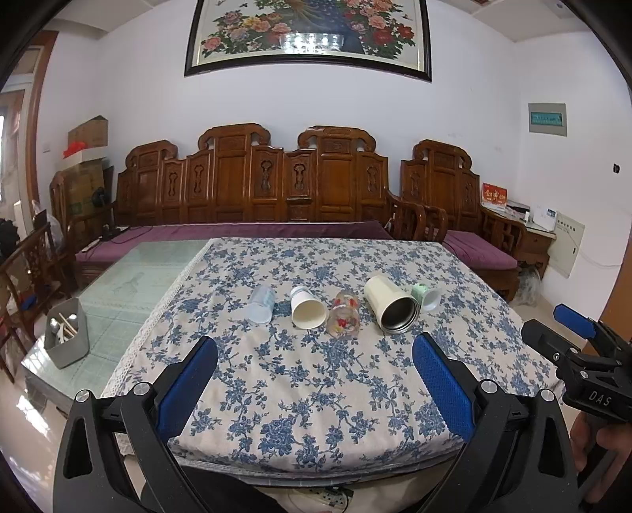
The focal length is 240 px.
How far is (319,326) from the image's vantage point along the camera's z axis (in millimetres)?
501

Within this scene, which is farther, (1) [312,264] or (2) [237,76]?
(2) [237,76]

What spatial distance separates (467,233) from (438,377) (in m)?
1.80

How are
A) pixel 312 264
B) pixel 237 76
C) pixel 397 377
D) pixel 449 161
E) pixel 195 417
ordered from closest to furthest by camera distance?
1. pixel 195 417
2. pixel 397 377
3. pixel 312 264
4. pixel 237 76
5. pixel 449 161

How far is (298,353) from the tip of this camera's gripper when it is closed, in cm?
32.5

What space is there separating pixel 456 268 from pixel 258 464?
831 mm

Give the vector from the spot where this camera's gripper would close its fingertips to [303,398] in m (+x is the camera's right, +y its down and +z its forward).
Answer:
(-0.019, 0.169, 0.210)

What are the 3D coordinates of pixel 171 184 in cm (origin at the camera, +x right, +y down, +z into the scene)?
(-104.6, -60.5, 146.7)

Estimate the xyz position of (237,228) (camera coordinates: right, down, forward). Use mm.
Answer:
(-478, -243, 1416)

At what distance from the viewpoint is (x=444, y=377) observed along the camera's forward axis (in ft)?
0.26

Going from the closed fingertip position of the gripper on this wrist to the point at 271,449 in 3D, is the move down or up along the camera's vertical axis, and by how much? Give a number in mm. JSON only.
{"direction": "down", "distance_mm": 210}

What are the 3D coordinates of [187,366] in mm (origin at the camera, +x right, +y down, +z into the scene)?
(-53, 41, 85)

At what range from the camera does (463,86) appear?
1.24 metres

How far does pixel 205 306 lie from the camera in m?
0.54

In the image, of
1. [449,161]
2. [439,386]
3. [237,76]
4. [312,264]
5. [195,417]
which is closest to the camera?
[439,386]

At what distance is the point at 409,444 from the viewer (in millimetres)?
262

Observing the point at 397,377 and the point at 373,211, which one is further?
the point at 373,211

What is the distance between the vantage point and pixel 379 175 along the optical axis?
151.8 cm

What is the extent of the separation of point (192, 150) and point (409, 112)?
1587 millimetres

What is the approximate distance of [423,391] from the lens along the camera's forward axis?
0.35 m

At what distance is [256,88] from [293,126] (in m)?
0.40

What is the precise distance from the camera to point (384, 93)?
52.25 inches

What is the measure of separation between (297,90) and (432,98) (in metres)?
0.99

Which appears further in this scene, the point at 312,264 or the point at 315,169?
the point at 315,169

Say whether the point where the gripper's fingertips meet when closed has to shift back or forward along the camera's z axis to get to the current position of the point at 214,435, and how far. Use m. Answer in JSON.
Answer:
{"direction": "forward", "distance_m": 0.134}

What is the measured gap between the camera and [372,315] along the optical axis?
0.54 m

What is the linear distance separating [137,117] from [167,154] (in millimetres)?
525
